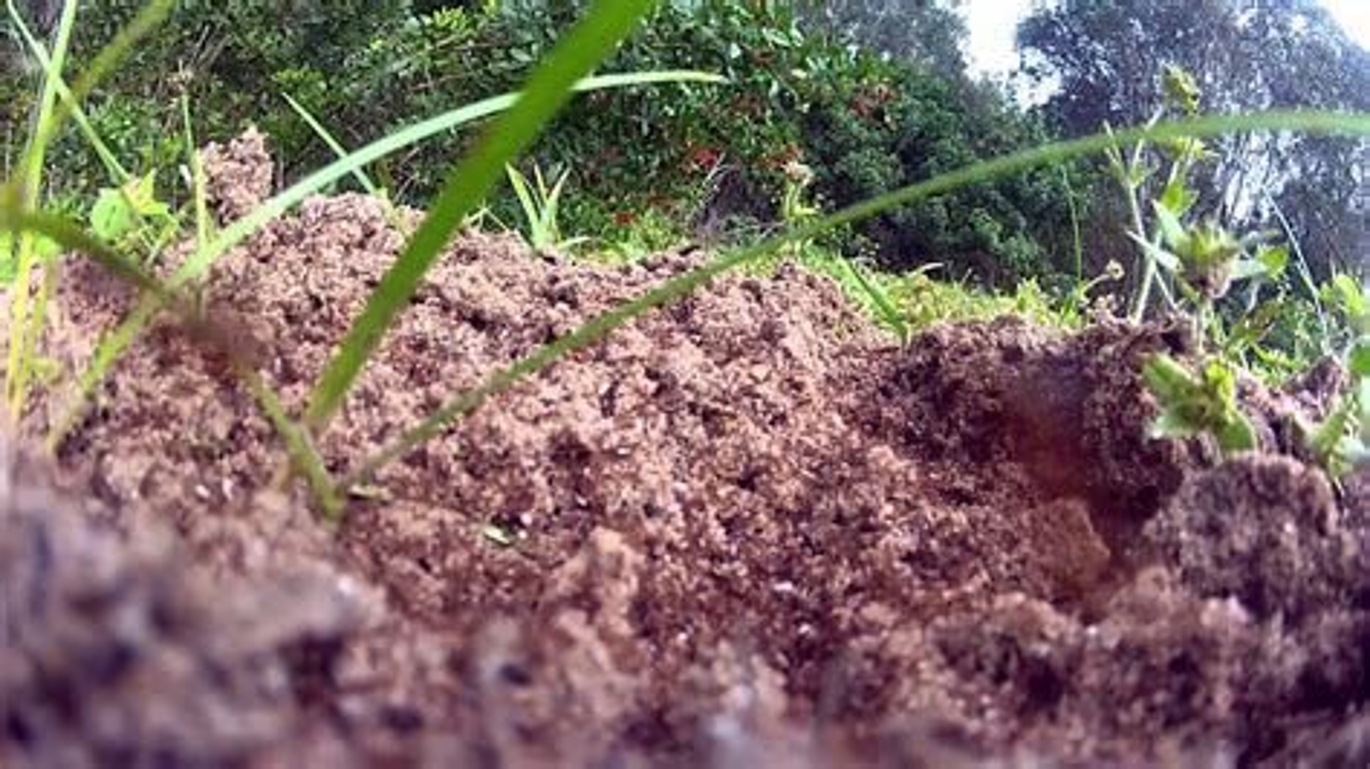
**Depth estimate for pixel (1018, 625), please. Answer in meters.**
Roughly 0.336 m from the viewpoint.

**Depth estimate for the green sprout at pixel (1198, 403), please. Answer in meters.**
Roughly 0.405 m from the viewpoint.

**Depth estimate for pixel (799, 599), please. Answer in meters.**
Roughly 0.409 m from the viewpoint.

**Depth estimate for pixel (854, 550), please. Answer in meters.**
Roughly 0.428 m from the viewpoint.

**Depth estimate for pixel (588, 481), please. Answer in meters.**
Roughly 0.437 m from the viewpoint.

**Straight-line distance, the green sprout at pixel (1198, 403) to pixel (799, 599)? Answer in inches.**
Around 3.3 in.

